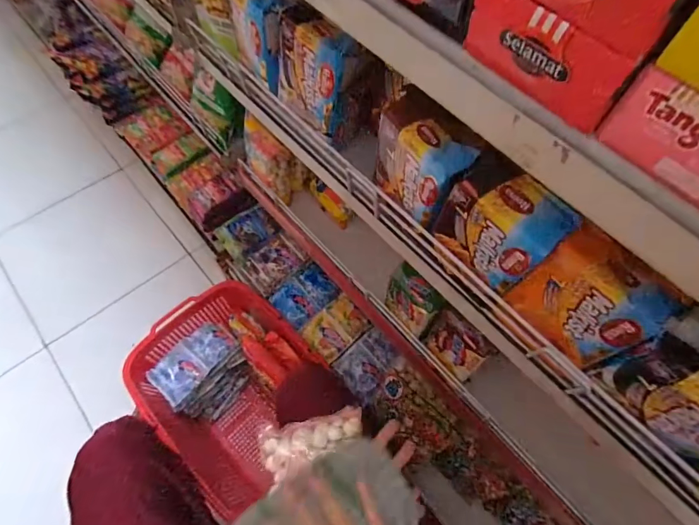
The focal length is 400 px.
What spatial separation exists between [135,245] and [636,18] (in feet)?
4.777

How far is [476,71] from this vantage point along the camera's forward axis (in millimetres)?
208

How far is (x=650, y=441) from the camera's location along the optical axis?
11.21 inches

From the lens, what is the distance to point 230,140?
746 millimetres

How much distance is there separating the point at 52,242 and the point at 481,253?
4.327 ft

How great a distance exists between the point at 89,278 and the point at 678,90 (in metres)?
1.483

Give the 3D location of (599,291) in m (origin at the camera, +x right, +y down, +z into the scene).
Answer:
(0.158, 0.018, 0.251)

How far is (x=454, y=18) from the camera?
0.654ft

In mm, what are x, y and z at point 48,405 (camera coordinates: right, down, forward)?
(-700, 332, 923)

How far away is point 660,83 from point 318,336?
0.752 m

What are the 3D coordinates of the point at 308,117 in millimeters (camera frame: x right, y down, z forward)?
(-42, -149, 409)

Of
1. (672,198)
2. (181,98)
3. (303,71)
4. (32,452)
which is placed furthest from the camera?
(32,452)

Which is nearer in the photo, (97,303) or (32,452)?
(32,452)

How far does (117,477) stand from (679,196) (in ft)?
1.814

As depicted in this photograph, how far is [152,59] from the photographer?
2.623 feet

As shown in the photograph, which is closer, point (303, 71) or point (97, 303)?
point (303, 71)

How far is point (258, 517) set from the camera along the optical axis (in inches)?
13.54

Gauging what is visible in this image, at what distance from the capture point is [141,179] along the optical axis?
125.8cm

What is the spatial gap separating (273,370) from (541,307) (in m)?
0.605

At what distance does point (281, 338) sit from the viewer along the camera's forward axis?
0.803 meters

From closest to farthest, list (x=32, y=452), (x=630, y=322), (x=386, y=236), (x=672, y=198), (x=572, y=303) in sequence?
(x=672, y=198) < (x=630, y=322) < (x=572, y=303) < (x=386, y=236) < (x=32, y=452)

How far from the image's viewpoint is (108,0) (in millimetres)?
854

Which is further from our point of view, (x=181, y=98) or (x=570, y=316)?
(x=181, y=98)
